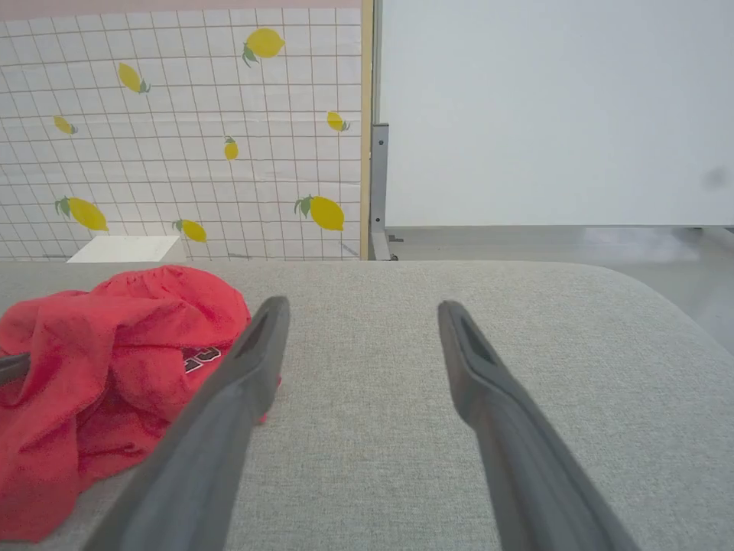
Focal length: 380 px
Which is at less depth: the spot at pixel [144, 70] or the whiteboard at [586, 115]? The spot at pixel [144, 70]
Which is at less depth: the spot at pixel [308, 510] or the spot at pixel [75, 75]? The spot at pixel [308, 510]
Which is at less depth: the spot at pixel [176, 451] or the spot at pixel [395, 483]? The spot at pixel [176, 451]
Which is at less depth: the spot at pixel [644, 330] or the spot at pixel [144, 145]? The spot at pixel [644, 330]
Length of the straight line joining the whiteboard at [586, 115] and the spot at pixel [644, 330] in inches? 33.8 in
